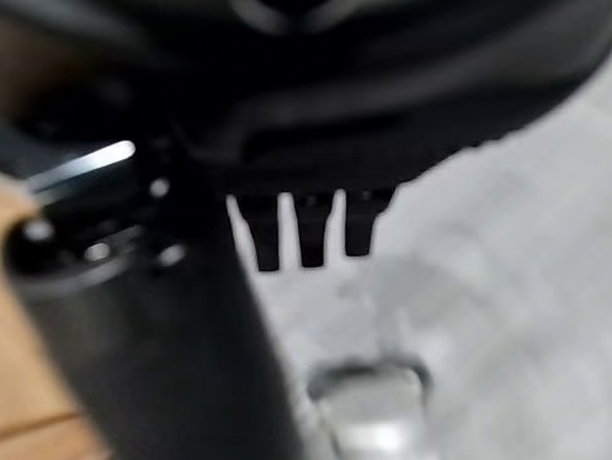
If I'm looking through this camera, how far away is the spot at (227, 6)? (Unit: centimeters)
4.5 centimeters

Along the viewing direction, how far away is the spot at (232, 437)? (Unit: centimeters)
8.2 centimeters

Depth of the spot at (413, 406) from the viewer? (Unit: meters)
0.243 meters

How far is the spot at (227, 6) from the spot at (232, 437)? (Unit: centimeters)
8.3 centimeters

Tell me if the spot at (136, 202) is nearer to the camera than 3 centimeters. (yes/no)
No

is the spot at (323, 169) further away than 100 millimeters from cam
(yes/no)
No

